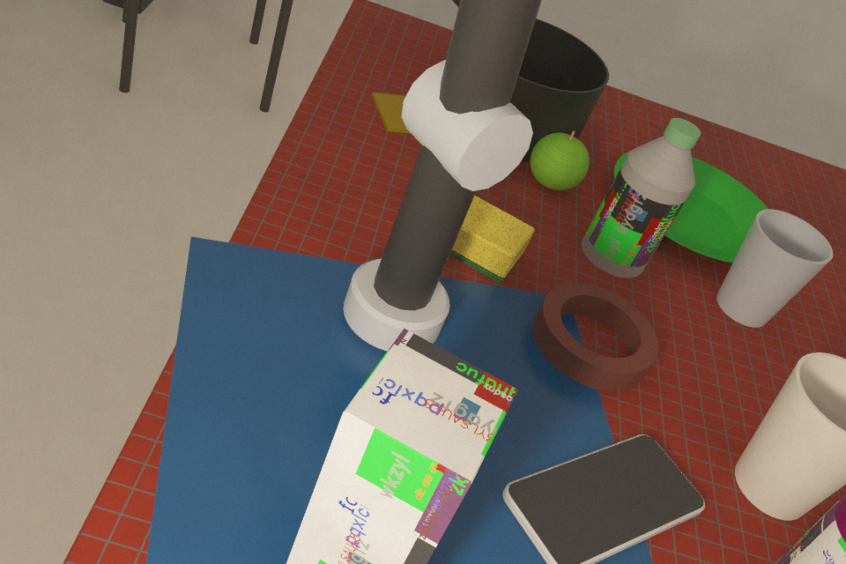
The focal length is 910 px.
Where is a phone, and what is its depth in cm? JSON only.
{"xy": [603, 501], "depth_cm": 66.6}
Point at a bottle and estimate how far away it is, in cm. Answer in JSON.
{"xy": [642, 202], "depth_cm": 84.6}
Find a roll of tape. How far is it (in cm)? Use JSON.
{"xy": [580, 357], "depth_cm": 75.5}
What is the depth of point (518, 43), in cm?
56.6
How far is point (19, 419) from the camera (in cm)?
161.4
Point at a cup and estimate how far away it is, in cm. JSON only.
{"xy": [772, 267], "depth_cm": 85.1}
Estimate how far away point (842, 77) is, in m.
2.633
